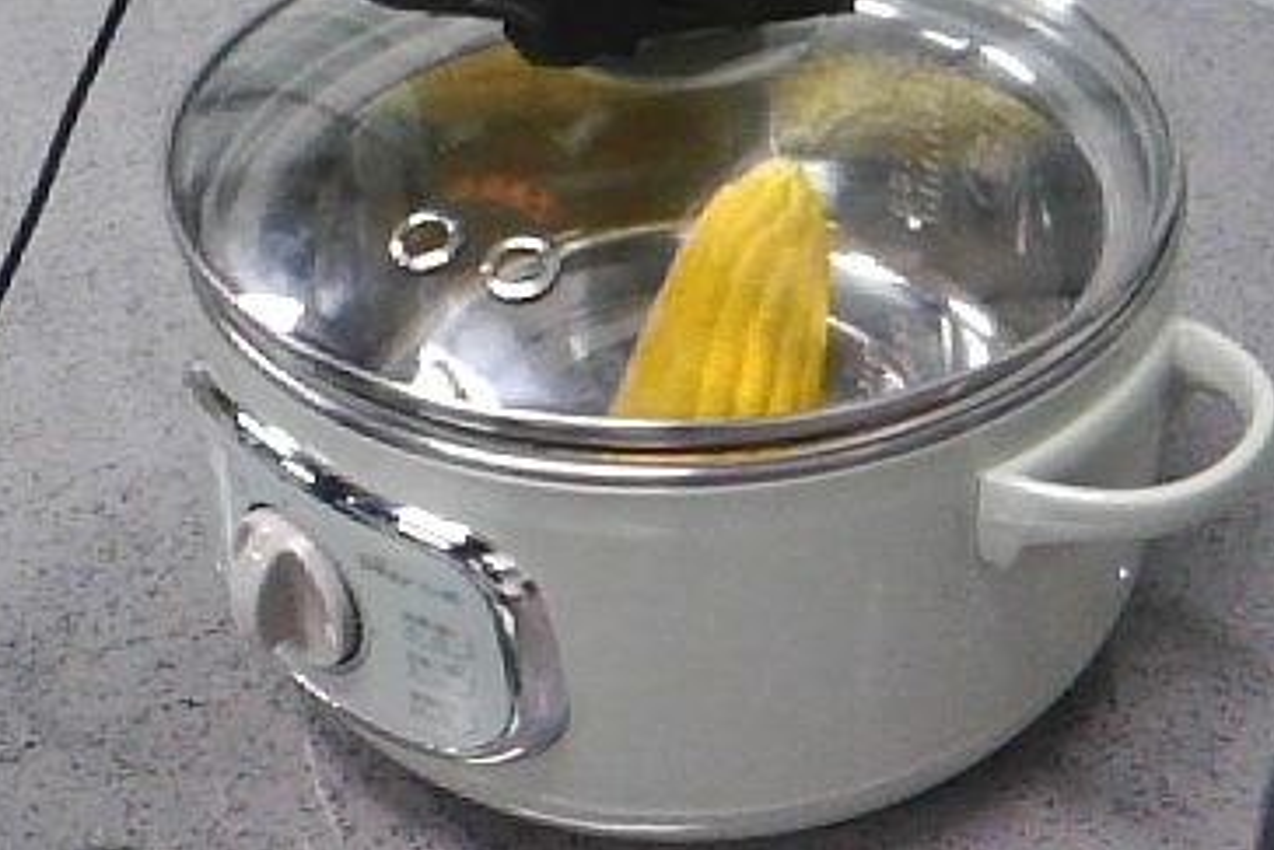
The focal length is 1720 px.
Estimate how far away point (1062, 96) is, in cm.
43.7
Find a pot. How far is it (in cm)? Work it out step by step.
Position in the image: (687, 603)
Endpoints: (210, 452), (1222, 331)
Size in the image = sqrt((1222 - 210)**2 + (452 - 331)**2) = 1019 px
Actual size ~ 22.5 cm
Distance from the camera = focal length * actual size / size in the image = 1720 * 22.5 / 1019 = 38.0 cm
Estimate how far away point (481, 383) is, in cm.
47.5
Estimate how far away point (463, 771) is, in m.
0.398
